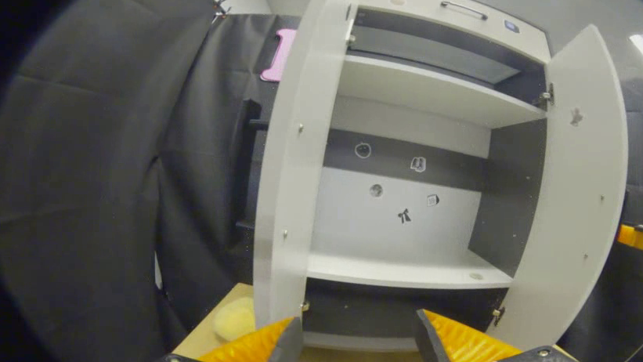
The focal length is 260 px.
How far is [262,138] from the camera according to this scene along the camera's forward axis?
0.909 meters

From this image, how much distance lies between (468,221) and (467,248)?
0.110 meters

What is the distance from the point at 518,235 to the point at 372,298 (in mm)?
480

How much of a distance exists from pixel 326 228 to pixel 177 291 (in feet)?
2.527

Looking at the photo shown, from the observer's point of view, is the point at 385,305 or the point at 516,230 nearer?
the point at 516,230

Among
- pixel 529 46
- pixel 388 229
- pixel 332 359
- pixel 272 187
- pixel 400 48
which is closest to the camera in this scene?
pixel 272 187

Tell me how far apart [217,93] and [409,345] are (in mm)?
1154

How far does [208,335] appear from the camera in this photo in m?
0.557

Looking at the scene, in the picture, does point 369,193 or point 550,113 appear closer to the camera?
point 550,113

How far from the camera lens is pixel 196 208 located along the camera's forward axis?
88.1cm

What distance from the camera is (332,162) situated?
2.367ft

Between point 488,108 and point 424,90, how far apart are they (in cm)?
18.2

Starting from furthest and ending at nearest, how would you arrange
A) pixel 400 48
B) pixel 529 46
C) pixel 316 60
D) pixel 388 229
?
pixel 388 229
pixel 400 48
pixel 529 46
pixel 316 60

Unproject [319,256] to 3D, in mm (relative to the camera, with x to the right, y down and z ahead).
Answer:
(-6, 192, 538)

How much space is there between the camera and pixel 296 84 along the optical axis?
6.61 inches

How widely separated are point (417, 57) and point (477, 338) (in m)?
0.782

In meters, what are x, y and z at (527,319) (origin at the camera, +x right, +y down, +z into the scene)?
(0.416, 0.323, 0.304)

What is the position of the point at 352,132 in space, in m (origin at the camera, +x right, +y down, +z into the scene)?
(0.089, -0.159, 0.710)

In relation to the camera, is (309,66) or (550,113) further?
(550,113)

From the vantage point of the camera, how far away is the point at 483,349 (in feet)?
0.232

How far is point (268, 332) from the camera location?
0.371 ft

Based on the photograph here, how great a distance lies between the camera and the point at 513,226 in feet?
1.578

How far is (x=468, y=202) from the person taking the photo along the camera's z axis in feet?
2.315
